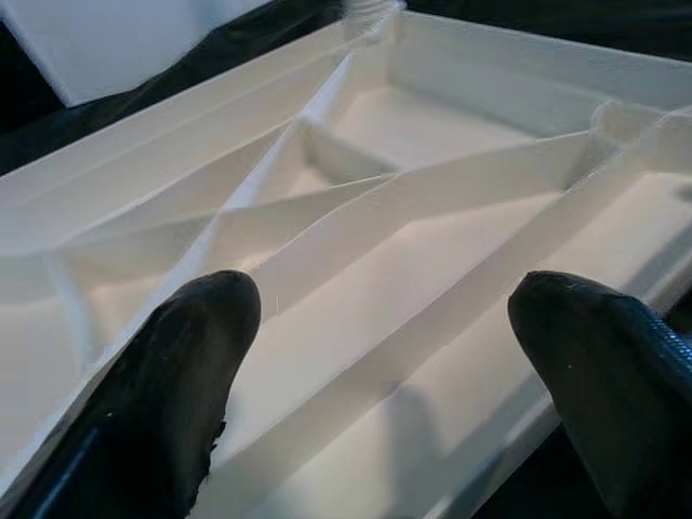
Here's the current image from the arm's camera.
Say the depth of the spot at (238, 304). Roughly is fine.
Approx. 9 cm.
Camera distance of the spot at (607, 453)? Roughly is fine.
Approx. 7 cm.
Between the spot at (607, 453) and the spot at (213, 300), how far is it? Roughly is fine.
Approx. 7 cm.
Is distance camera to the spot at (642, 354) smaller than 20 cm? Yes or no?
Yes.
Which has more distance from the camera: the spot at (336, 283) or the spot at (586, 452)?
The spot at (336, 283).
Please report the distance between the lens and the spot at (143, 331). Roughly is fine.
Approx. 7 cm.
